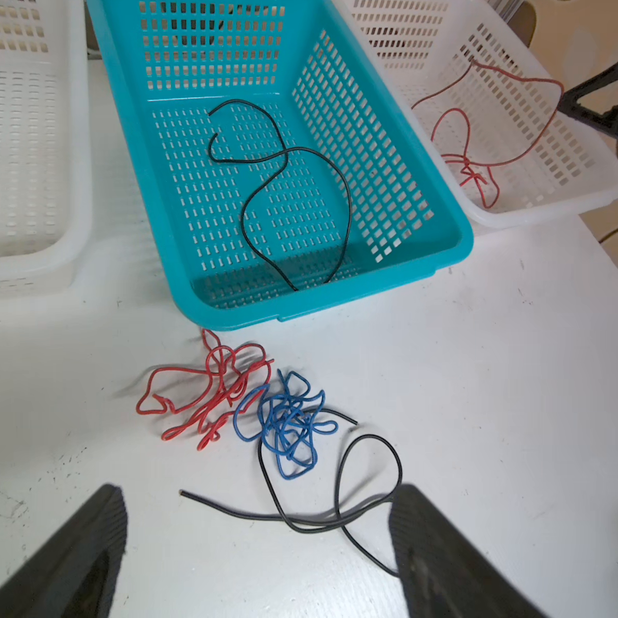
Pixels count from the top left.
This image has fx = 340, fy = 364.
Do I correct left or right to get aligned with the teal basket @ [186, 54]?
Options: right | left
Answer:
left
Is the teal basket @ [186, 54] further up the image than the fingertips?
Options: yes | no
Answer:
yes
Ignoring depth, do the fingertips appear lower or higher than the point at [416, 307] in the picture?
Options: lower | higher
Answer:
lower
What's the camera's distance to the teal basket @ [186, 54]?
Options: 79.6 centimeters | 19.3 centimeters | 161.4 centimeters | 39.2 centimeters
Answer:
39.2 centimeters
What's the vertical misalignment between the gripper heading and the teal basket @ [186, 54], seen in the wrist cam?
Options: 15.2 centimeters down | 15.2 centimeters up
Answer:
15.2 centimeters up
